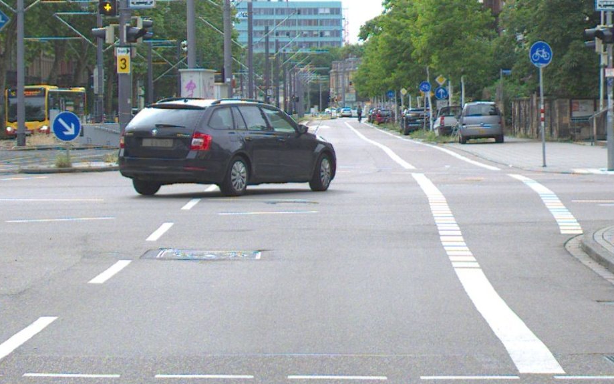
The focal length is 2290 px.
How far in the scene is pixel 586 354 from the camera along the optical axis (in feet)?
44.6

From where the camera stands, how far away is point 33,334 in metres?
14.7

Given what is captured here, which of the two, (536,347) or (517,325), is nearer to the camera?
(536,347)

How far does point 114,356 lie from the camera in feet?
44.5

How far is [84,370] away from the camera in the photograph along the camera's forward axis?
12.6 metres

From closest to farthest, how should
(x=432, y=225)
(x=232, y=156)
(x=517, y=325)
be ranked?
1. (x=517, y=325)
2. (x=432, y=225)
3. (x=232, y=156)

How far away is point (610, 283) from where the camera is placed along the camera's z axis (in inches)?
791

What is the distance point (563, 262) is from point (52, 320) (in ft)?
25.4

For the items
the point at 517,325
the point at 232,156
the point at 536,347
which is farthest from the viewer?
the point at 232,156

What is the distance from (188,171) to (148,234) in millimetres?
8077

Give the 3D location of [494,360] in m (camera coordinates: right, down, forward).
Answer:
(1.09, 0.97, 13.35)

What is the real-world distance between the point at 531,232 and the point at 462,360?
13.0 metres

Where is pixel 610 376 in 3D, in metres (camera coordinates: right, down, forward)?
(1.66, 1.00, 12.49)

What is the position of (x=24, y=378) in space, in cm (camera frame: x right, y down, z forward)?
(-148, 97, 1208)

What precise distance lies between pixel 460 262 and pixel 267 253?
196 cm

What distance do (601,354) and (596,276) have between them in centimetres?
732

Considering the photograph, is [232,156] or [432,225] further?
[232,156]

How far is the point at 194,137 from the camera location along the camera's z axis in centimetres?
3349

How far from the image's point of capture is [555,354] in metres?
13.6

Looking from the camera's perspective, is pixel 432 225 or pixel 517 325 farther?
pixel 432 225

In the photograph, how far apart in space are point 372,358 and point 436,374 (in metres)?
0.95

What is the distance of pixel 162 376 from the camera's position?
12322mm

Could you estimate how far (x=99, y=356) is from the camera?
1355cm
